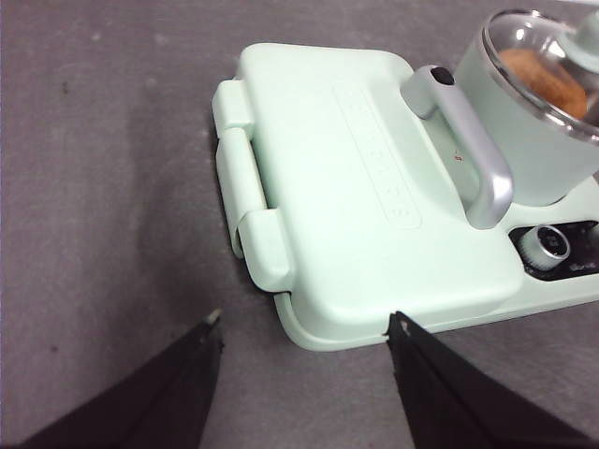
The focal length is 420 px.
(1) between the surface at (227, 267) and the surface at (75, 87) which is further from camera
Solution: The surface at (75, 87) is further away.
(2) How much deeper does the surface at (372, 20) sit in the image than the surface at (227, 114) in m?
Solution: About 0.283m further away.
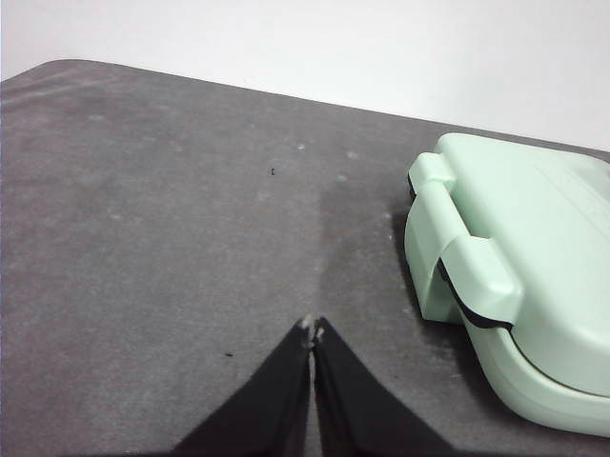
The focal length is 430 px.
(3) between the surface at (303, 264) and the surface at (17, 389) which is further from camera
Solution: The surface at (303, 264) is further away.
